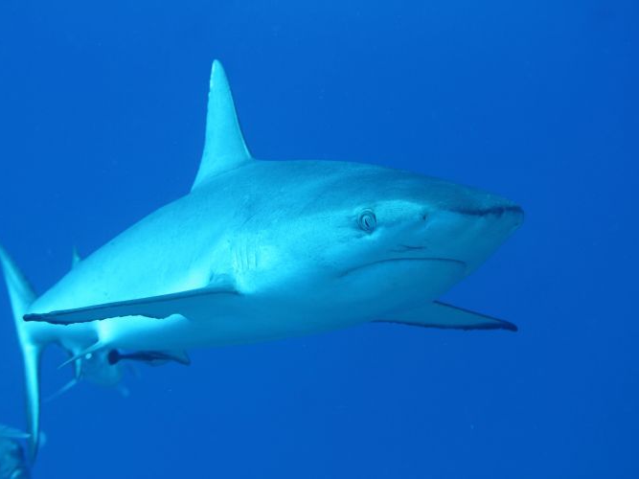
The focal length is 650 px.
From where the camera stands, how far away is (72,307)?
4.19 m

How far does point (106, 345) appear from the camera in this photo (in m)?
4.09

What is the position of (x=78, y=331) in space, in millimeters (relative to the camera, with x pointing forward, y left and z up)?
(4305, 1617, -619)

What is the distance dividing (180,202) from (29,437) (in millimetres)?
2150

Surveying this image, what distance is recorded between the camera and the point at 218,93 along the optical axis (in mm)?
4520

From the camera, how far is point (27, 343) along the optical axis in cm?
471

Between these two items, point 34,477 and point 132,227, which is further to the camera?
point 34,477

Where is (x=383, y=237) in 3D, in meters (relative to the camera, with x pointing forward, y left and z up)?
(2.40, -0.24, 0.01)

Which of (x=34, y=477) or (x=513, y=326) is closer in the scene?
(x=513, y=326)

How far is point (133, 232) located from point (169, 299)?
1.38 m

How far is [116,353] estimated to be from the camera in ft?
14.0

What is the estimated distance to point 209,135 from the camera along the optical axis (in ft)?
15.3

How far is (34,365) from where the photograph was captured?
4.68 m

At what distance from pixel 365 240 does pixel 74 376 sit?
11.8ft

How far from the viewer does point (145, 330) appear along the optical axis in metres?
3.87

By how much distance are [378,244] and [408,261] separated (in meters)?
0.14

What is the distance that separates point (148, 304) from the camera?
9.60 ft

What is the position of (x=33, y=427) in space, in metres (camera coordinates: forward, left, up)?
(4.58, 2.04, -1.34)

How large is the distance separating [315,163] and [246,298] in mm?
871

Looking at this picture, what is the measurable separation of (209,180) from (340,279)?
1982 millimetres
